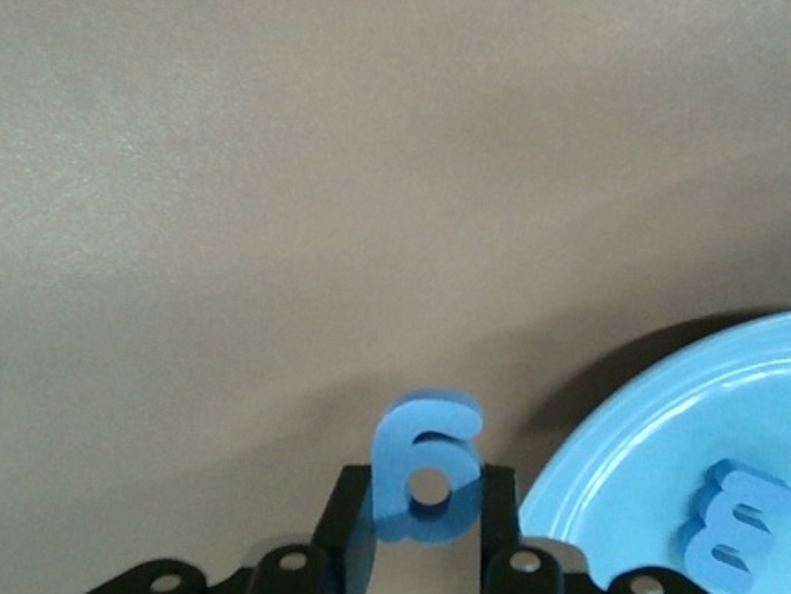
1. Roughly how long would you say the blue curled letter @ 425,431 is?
That's around 33 mm.
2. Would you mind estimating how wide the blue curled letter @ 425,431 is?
About 23 mm, judging by the image.
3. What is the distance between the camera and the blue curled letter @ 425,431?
Somewhere near 153 mm.
